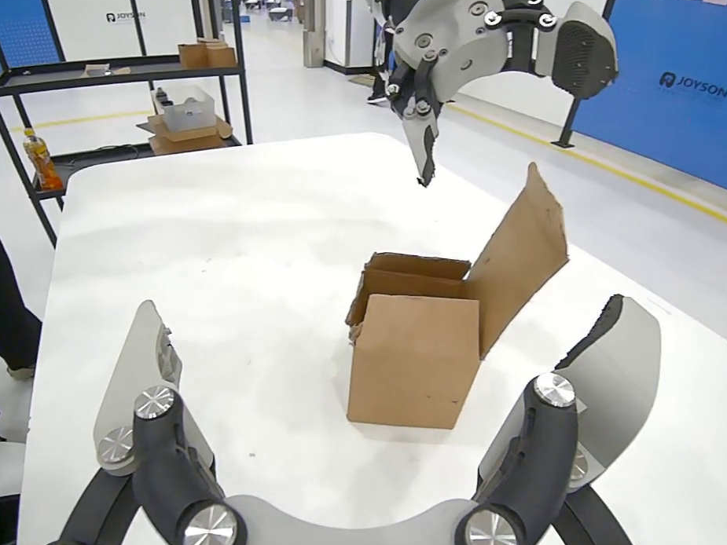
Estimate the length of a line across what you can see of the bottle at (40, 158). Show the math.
Actual size ≈ 20.9 cm
Edge pixels: (28, 128), (53, 190)
Size in pixels = √((53 − 28)² + (190 − 128)²) = 67 px
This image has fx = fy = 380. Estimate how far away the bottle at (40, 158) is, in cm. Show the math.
Distance = focal length × actual size ÷ size in pixels = 380 × 20.9 ÷ 67 = 118.5 cm
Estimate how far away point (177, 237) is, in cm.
46.0
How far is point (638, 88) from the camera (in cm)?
224.8
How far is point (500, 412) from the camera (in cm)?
29.2
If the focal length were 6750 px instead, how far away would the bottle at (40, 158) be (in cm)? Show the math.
Distance = focal length × actual size ÷ size in pixels = 6750 × 20.9 ÷ 67 = 2105.6 cm
